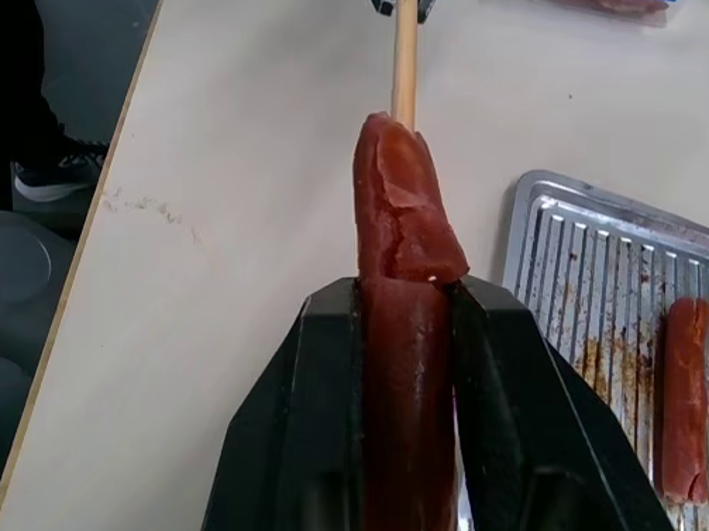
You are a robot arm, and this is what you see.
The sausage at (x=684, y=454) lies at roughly 22.8 centimetres from the camera.
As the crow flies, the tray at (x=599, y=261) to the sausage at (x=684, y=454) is 9.7 centimetres.
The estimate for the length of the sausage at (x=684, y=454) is 9.2 centimetres.
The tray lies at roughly 28.3 centimetres from the camera.
